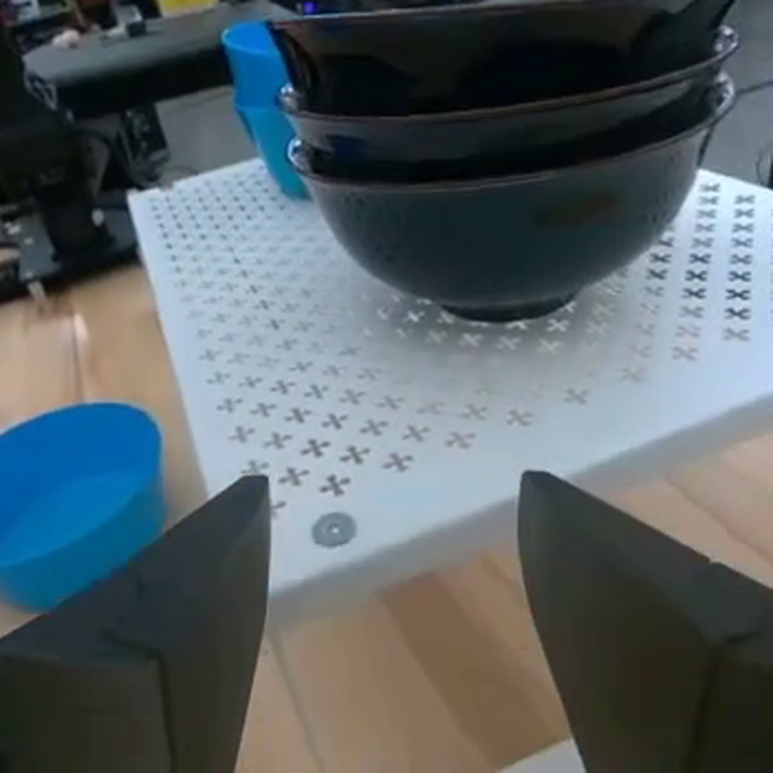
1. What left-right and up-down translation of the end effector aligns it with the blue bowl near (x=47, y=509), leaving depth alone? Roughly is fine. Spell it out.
Left by seventeen centimetres, down by fifteen centimetres.
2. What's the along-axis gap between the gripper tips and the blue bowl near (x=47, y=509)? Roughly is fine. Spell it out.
Twenty-five centimetres.
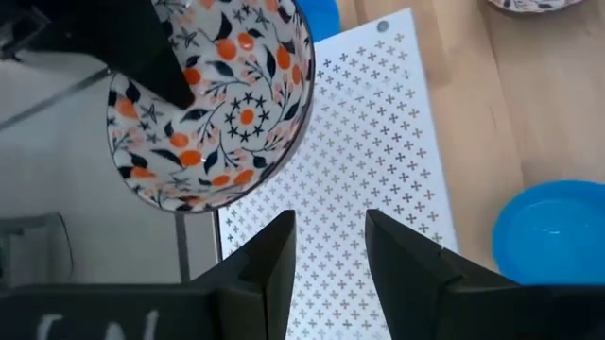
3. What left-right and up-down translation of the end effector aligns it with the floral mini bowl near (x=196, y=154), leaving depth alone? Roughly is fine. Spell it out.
Left by eight centimetres, up by zero centimetres.
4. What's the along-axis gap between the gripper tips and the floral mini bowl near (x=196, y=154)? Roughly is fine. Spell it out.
Eight centimetres.
